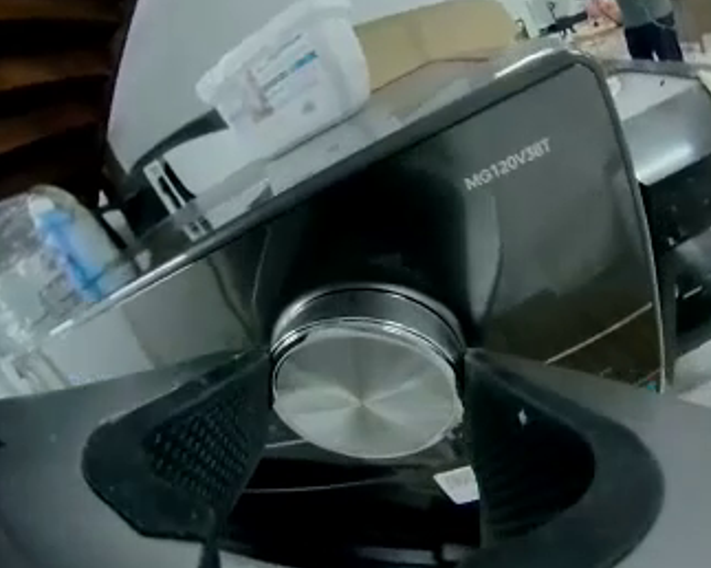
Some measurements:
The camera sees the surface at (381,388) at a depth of 9.9 cm.
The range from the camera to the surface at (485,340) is 10.8 cm.
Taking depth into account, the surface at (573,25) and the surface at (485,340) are 747.0 cm apart.
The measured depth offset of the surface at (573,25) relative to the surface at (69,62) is 325.5 cm.
